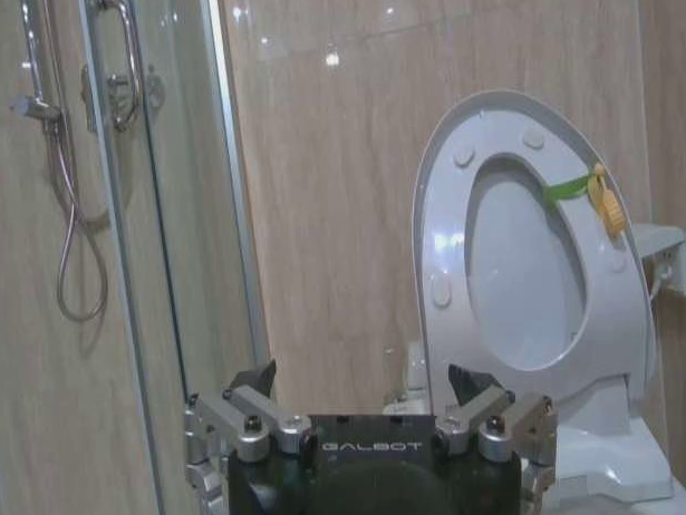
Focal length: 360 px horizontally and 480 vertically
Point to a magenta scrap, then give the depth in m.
This image doesn't seem to have a magenta scrap in it.
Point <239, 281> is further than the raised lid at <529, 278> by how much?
0.305 m more distance.
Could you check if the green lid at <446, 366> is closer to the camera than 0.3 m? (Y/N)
I can't answer that: there isn't a green lid in the photo.
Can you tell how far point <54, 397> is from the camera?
Around 1.094 m.
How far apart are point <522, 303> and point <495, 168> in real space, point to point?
Approximately 0.205 m.
